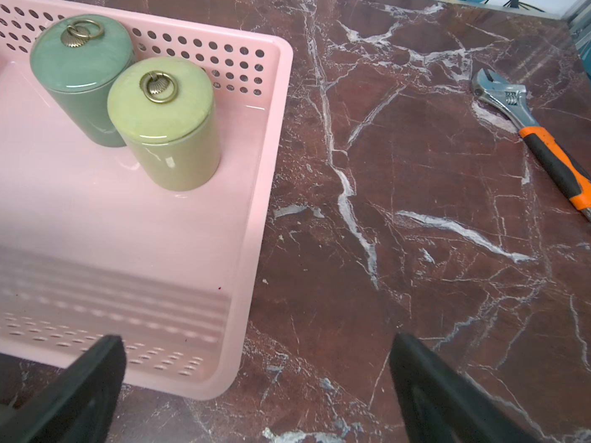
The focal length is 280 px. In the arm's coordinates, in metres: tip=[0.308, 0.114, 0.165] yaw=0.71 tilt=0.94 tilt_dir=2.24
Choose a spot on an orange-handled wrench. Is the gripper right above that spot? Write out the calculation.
Orange-handled wrench: pixel (505, 94)
Spot straight below the gripper: (248, 346)
Error right in the picture ≈ 0.295 m
Error up in the picture ≈ 0.245 m
Picture right, in the arm's axes = (cos(yaw), sin(yaw)) = (cos(0.71), sin(0.71)) = (0.758, 0.652)
Picture up, in the arm's axes = (-sin(yaw), cos(yaw)) = (-0.652, 0.758)
Move = error right * picture right + error up * picture up = 0.295 * (0.758, 0.652) + 0.245 * (-0.652, 0.758) = (0.064, 0.378) m
Target = tip + move = (0.308, 0.114) + (0.064, 0.378) = (0.372, 0.492) m
Distance to move = sqrt(0.064^2 + 0.378^2) = 0.383 m
Lined up (within 0.02 m)? 0.383 >= 0.02, so no
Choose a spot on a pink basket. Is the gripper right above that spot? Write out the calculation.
Pink basket: pixel (29, 249)
Spot straight below the gripper: (248, 346)
Error right in the picture ≈ -0.197 m
Error up in the picture ≈ 0.070 m
Picture right, in the arm's axes = (cos(yaw), sin(yaw)) = (cos(0.71), sin(0.71)) = (0.758, 0.652)
Picture up, in the arm's axes = (-sin(yaw), cos(yaw)) = (-0.652, 0.758)
Move = error right * picture right + error up * picture up = -0.197 * (0.758, 0.652) + 0.070 * (-0.652, 0.758) = (-0.195, -0.075) m
Target = tip + move = (0.308, 0.114) + (-0.195, -0.075) = (0.113, 0.039) m
Distance to move = sqrt((-0.195)^2 + (-0.075)^2) = 0.209 m
Lined up (within 0.02 m)? 0.209 >= 0.02, so no
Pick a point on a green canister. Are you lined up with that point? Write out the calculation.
Green canister: pixel (83, 52)
Spot straight below the gripper: (248, 346)
Error right in the picture ≈ -0.136 m
Error up in the picture ≈ 0.190 m
Picture right, in the arm's axes = (cos(yaw), sin(yaw)) = (cos(0.71), sin(0.71)) = (0.758, 0.652)
Picture up, in the arm's axes = (-sin(yaw), cos(yaw)) = (-0.652, 0.758)
Move = error right * picture right + error up * picture up = -0.136 * (0.758, 0.652) + 0.190 * (-0.652, 0.758) = (-0.227, 0.055) m
Target = tip + move = (0.308, 0.114) + (-0.227, 0.055) = (0.081, 0.169) m
Distance to move = sqrt((-0.227)^2 + 0.055^2) = 0.234 m
Lined up (within 0.02 m)? 0.234 >= 0.02, so no
